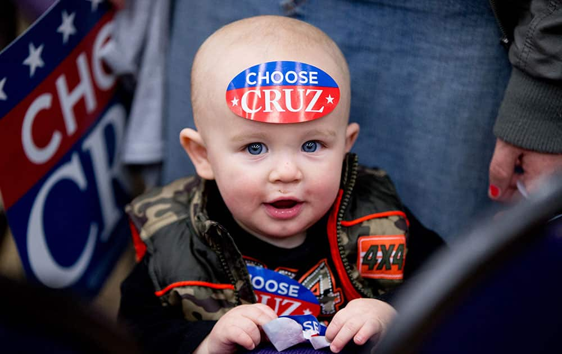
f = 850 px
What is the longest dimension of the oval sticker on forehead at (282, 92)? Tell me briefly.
The physical length of the oval sticker on forehead at (282, 92) comes to roughly 3.7 inches.
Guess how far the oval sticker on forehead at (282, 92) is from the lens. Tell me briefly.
The oval sticker on forehead at (282, 92) is at a depth of 27.4 inches.
